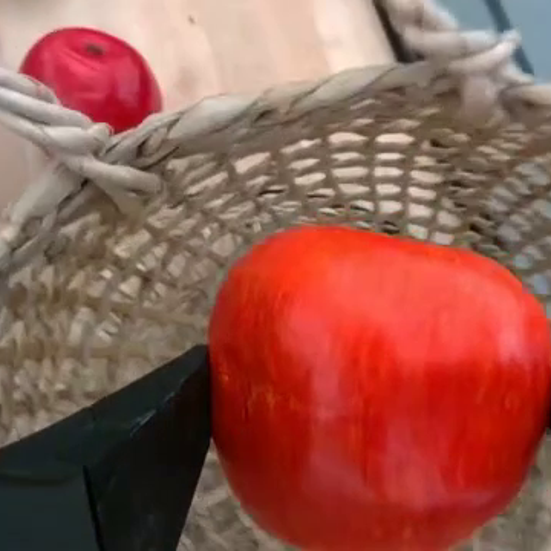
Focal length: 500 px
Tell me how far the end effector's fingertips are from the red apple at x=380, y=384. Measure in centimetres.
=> roughly 2.9 cm
